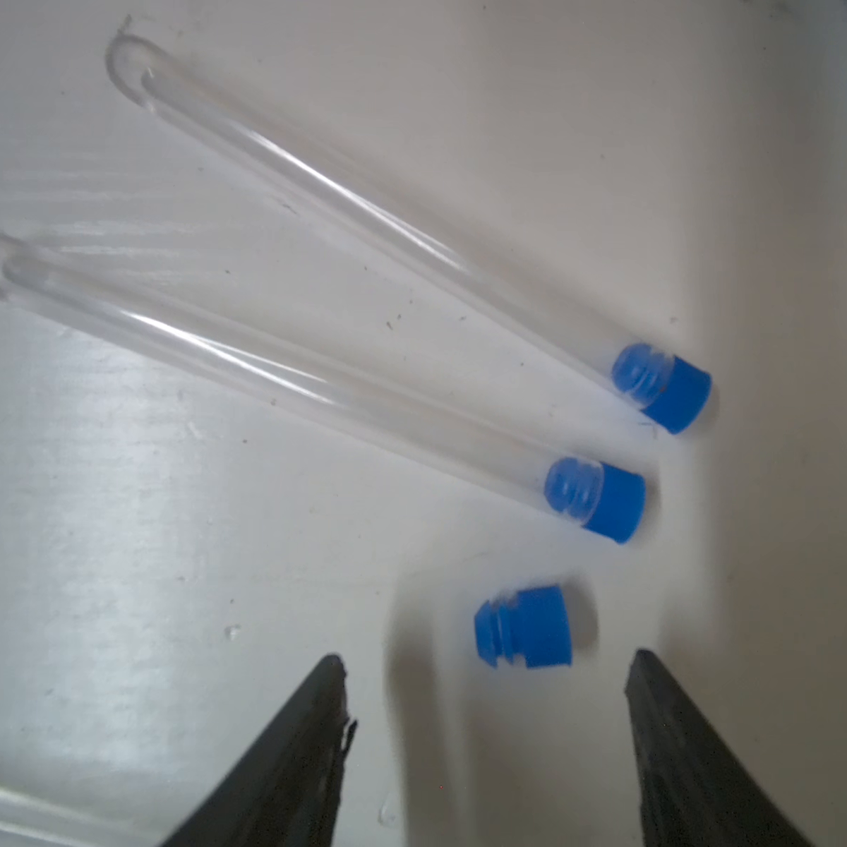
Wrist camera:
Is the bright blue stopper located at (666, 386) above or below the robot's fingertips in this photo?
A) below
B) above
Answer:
B)
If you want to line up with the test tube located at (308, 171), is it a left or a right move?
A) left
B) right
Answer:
A)
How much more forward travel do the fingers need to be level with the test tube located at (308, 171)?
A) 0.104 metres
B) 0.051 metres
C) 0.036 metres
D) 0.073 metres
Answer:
D)
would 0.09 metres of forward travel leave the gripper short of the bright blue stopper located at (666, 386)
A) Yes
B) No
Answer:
B)
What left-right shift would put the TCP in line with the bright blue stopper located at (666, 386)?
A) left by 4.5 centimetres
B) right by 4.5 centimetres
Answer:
B)
